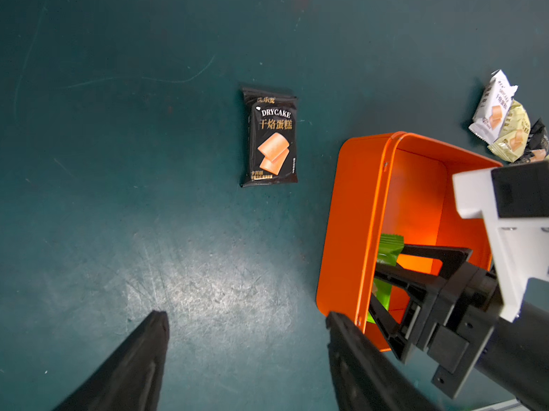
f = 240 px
To be in line with the white cookie packet at pixel column 498, row 92, the fingertips should slide 33.2 cm right.
With respect to the gripper tips, the lateral displacement of the orange storage box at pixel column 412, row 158 is 19.1 cm right.
The horizontal offset in the image from the tool tip to the small black packet at pixel column 271, row 108 is 1.8 cm right.
Per the wrist feed, pointing the jaws at the white cookie packet at pixel column 498, row 92 needs a move up.
For the arm to point straight at the small black packet at pixel column 271, row 108, its up/down shift in the gripper's own frame is 6.0 cm up.
